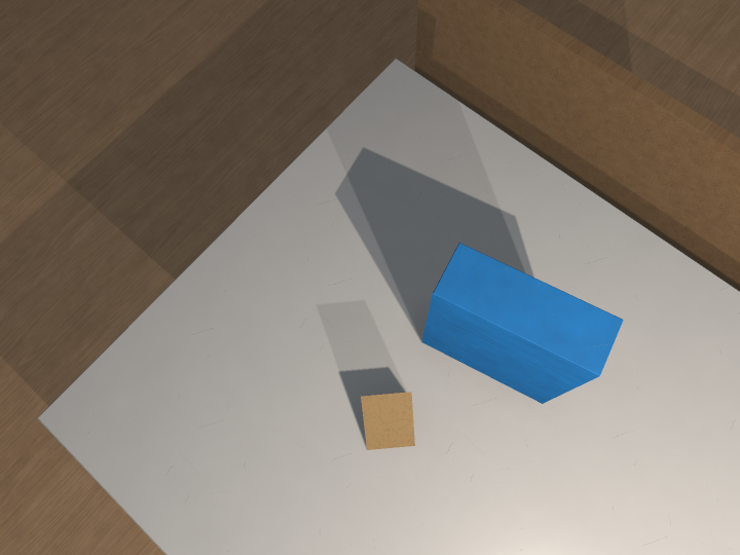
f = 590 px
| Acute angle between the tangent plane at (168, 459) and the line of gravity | 90° |
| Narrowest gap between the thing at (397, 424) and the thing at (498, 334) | 0.073 m |
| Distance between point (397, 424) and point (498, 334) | 0.213 m |
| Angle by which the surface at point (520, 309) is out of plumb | 90° |
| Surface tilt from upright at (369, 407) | 44° |
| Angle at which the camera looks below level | 71° |
